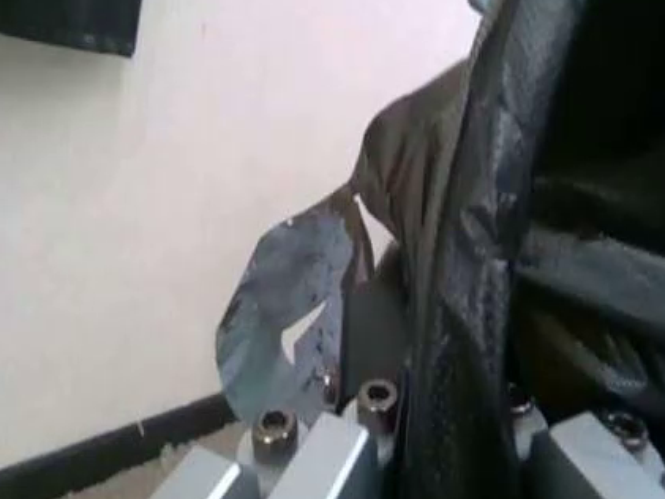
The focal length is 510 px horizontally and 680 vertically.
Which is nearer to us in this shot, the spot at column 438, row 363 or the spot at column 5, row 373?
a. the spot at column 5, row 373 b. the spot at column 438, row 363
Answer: b
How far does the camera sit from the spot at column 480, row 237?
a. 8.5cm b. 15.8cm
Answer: a
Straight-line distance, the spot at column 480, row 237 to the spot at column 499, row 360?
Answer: 1.6cm
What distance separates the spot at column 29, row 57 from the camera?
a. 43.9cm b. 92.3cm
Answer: a
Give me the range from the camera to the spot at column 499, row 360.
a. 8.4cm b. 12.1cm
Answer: a
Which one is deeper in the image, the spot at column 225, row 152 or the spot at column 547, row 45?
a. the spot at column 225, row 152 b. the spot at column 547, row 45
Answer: a
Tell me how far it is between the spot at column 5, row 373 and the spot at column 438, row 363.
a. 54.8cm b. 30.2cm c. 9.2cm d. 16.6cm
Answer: a
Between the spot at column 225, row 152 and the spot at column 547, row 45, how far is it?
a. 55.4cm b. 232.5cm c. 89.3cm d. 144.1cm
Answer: a
